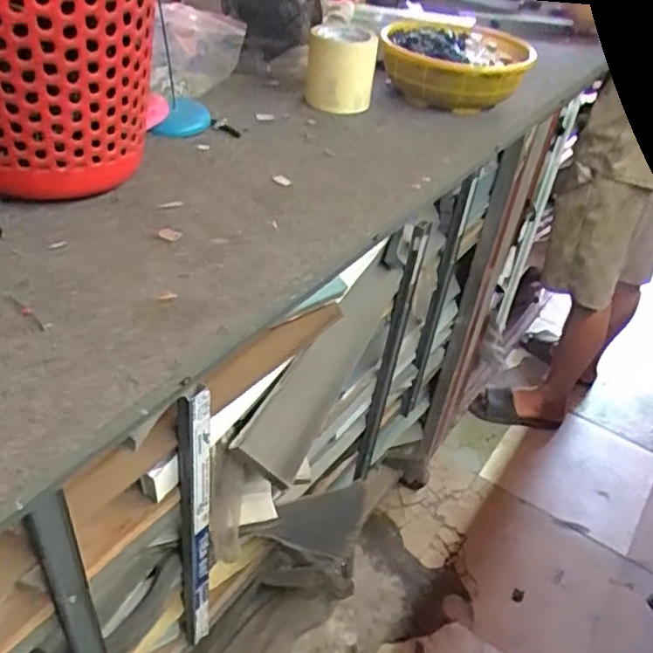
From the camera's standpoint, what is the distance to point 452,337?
1.338m

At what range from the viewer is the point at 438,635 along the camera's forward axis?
1.369 metres

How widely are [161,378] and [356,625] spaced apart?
107.4 centimetres

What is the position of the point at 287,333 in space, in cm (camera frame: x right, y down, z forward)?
(-4.3, 0.8, 73.6)

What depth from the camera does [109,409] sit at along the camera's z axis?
17.37 inches

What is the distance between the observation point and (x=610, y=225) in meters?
1.435

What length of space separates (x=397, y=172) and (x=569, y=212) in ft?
2.856

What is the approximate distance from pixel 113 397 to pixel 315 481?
60.6cm

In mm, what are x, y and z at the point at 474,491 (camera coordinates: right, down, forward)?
(375, 420, 1670)

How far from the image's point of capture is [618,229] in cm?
142.7

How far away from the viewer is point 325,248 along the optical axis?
24.38 inches

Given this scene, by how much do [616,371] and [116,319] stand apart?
6.310 ft

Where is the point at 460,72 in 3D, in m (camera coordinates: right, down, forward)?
(0.178, -0.336, 0.873)

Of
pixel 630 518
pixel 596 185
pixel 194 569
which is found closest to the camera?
pixel 194 569

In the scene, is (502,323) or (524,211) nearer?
(524,211)

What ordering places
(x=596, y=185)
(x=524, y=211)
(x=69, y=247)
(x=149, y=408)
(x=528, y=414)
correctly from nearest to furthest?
(x=149, y=408)
(x=69, y=247)
(x=524, y=211)
(x=596, y=185)
(x=528, y=414)

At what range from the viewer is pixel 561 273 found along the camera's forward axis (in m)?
1.560

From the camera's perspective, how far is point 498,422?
1.811 m

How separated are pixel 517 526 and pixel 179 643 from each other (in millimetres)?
978

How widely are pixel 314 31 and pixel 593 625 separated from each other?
4.274 ft

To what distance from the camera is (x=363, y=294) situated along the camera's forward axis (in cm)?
89.5

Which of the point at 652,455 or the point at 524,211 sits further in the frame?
the point at 652,455

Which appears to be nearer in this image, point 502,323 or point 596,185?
point 596,185
